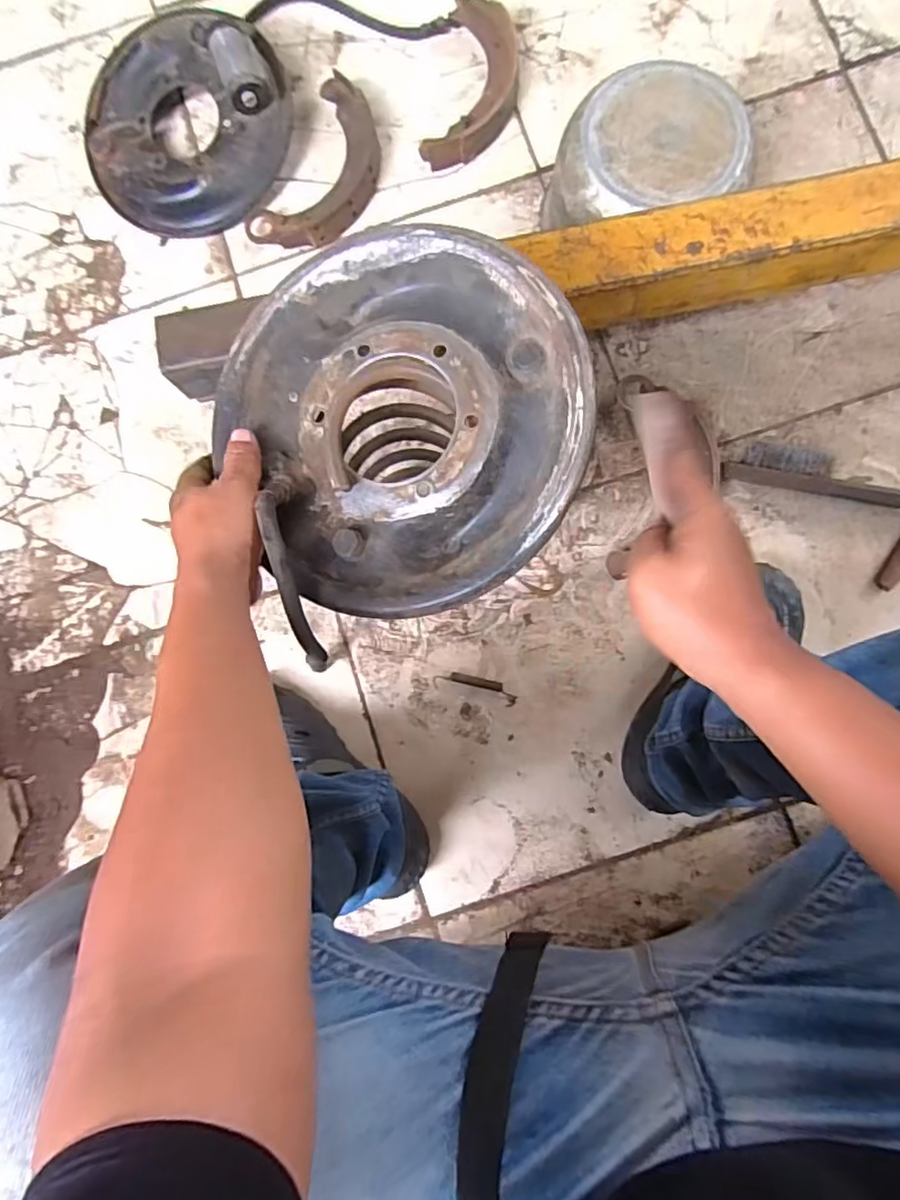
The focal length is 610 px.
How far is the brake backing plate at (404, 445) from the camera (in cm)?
42.0
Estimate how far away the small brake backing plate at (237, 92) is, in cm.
75.1
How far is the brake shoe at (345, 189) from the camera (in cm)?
76.6
